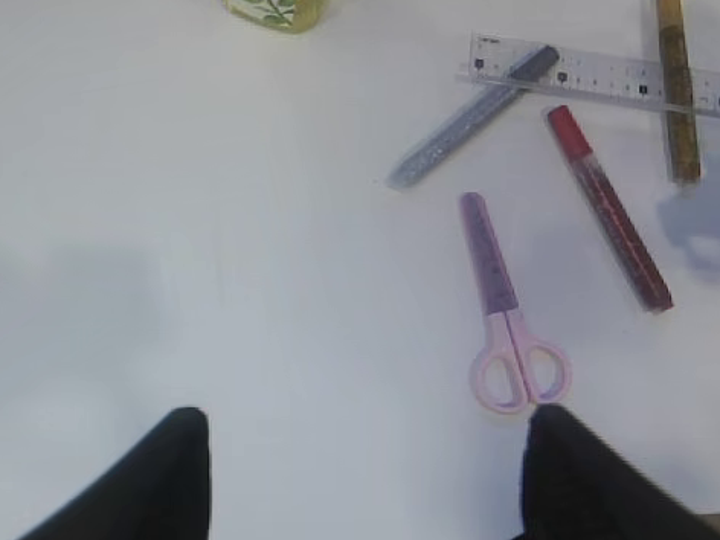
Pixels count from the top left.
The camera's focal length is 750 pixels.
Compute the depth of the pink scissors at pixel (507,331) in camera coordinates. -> About 406mm from the camera.
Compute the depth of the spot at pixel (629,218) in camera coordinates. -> About 425mm from the camera.
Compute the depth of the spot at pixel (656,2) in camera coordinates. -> About 469mm from the camera.
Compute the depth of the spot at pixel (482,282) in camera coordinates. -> About 410mm from the camera.
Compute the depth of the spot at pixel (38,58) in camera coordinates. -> About 403mm from the camera.
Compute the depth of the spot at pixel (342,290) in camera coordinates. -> About 401mm from the camera.
